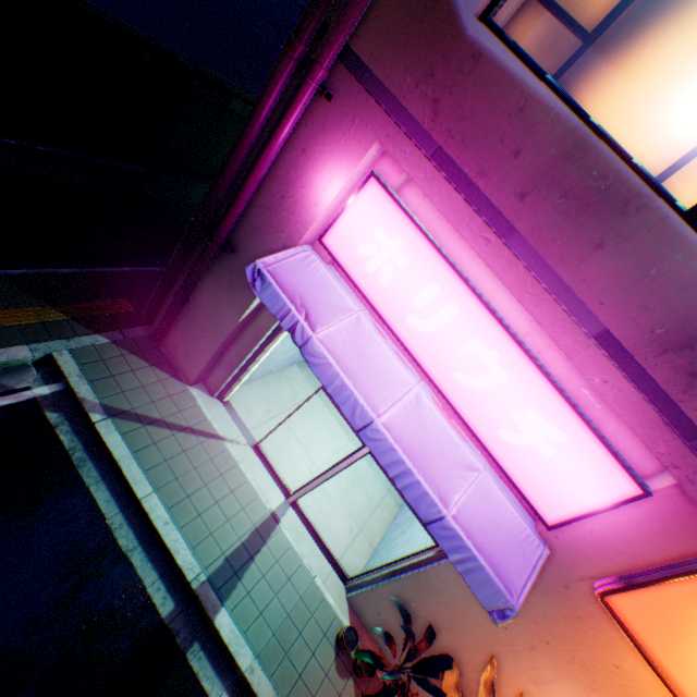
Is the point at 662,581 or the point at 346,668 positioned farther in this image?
the point at 346,668

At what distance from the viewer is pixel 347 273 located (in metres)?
4.66

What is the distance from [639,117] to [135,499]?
769 centimetres

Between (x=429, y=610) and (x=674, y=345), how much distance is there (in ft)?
16.4

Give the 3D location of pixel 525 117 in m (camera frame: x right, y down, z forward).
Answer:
(1.68, -2.19, 3.30)

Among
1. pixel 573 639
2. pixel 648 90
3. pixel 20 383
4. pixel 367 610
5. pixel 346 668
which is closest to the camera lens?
pixel 648 90

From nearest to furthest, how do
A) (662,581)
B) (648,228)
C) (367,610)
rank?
(648,228) → (662,581) → (367,610)

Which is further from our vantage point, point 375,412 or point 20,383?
point 20,383

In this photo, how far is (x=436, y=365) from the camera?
170 inches

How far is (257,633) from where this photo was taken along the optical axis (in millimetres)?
5078

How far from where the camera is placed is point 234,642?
4.84 m

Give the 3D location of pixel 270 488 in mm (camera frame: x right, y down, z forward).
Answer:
(-1475, 2651, 6602)

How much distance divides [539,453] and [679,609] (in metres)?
2.01

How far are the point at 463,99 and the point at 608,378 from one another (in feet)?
10.3

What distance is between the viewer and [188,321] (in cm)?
637

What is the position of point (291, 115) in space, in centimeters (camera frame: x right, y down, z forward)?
(-67, -274, 411)

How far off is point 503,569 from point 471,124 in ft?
15.9

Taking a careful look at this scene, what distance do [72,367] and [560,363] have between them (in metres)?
7.07

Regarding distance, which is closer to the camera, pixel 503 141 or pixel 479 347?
pixel 503 141

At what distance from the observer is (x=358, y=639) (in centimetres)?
598

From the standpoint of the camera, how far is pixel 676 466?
330 centimetres

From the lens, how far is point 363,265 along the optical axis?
453 centimetres

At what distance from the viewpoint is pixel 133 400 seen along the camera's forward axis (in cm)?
592
